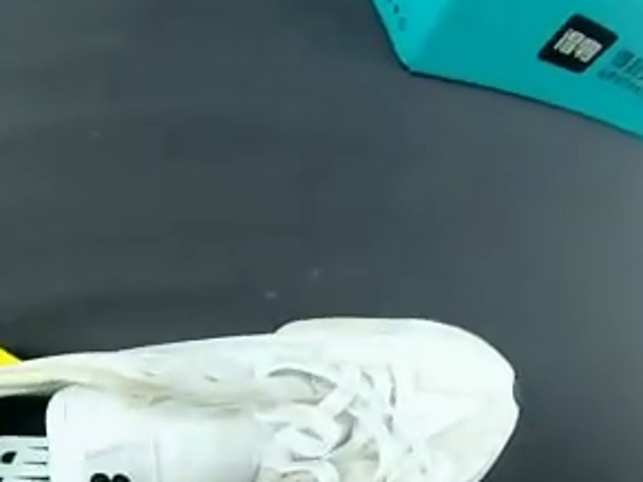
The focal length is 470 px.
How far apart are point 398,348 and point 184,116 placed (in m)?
0.178

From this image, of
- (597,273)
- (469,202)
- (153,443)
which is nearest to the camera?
(153,443)

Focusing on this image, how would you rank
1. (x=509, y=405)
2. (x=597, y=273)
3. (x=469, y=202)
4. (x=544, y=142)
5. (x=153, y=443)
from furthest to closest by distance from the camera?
(x=544, y=142) → (x=597, y=273) → (x=469, y=202) → (x=509, y=405) → (x=153, y=443)

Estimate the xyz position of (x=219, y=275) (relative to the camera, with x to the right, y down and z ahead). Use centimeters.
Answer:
(-5.1, 1.7, 23.2)

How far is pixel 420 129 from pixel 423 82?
47 mm

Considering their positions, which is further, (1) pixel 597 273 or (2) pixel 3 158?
(1) pixel 597 273

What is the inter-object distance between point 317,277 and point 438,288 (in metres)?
0.075

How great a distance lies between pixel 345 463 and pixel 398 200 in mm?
171

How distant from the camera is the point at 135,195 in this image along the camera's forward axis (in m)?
0.235

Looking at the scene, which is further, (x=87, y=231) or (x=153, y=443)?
(x=87, y=231)

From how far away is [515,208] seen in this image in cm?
31.3

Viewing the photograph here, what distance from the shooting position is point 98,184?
231mm

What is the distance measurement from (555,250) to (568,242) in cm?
2.1

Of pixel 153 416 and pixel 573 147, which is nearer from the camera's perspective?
pixel 153 416

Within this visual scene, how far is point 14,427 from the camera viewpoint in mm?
144

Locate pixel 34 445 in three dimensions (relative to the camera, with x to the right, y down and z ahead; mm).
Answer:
(-110, 78, 144)

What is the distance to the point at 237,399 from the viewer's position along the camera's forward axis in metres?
0.144

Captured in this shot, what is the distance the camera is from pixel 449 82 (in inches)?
13.43

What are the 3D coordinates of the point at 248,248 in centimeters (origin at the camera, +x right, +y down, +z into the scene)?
(-3.8, 0.4, 24.2)

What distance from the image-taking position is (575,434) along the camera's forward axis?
0.270 metres

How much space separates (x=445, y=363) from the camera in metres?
0.186

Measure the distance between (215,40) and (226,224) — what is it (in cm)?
13.8

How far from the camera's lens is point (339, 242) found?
0.849 ft
